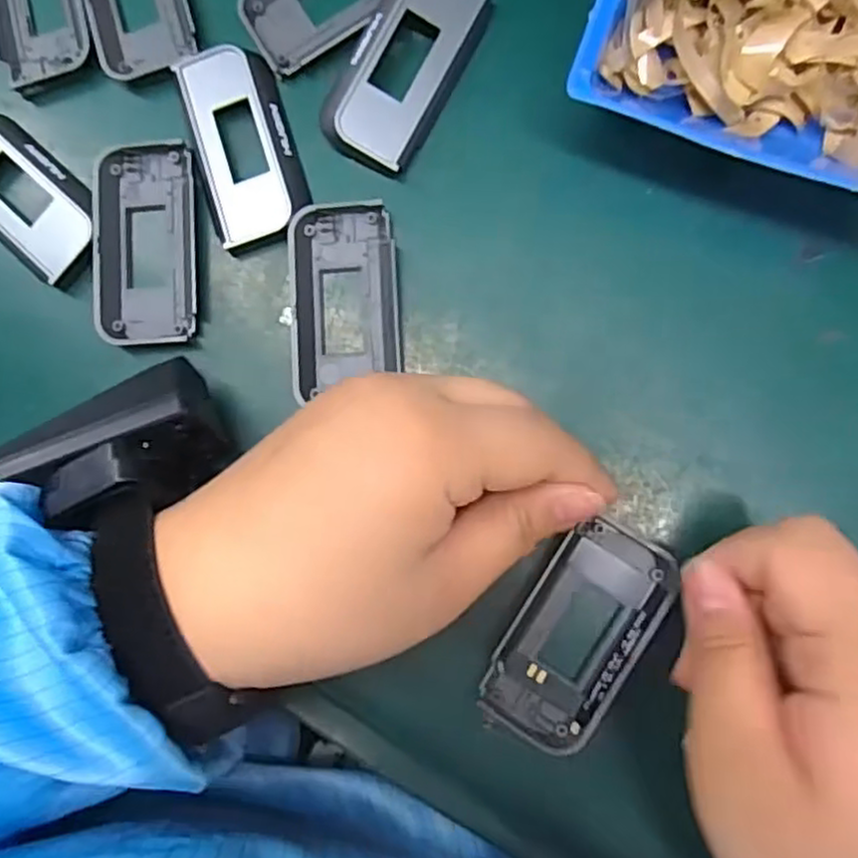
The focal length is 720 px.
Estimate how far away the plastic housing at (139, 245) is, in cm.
26.9
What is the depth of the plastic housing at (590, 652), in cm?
24.0
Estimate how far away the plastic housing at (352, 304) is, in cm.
25.9
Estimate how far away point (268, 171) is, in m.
0.26
